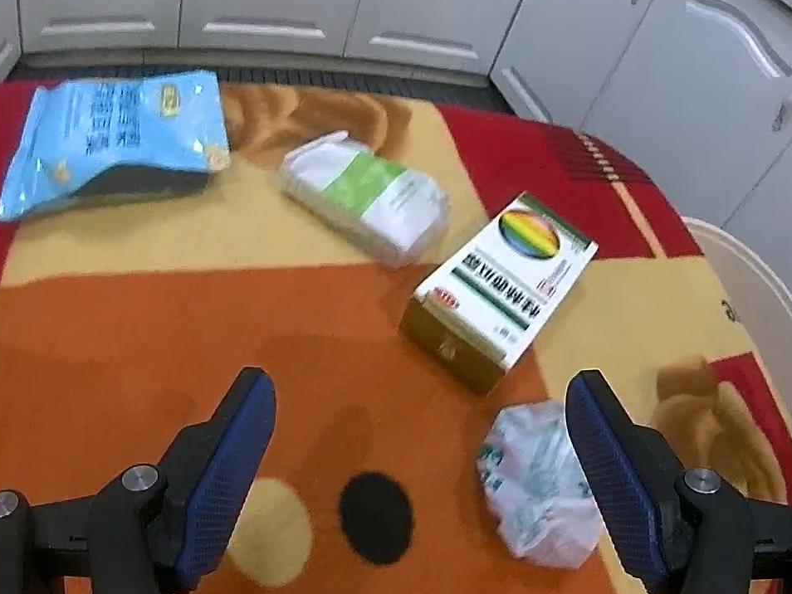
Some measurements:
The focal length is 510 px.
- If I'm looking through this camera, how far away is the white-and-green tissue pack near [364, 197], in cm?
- It's about 24.0 cm away.
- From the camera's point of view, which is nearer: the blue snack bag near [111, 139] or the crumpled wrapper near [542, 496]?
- That would be the crumpled wrapper.
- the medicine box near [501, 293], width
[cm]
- I'd estimate 5.0 cm.
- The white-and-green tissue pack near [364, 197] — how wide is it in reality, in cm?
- Best guess: 4.4 cm.
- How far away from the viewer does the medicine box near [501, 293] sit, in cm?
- Maybe 21.8 cm.
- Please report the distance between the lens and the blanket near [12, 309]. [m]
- Looks like 0.166 m.
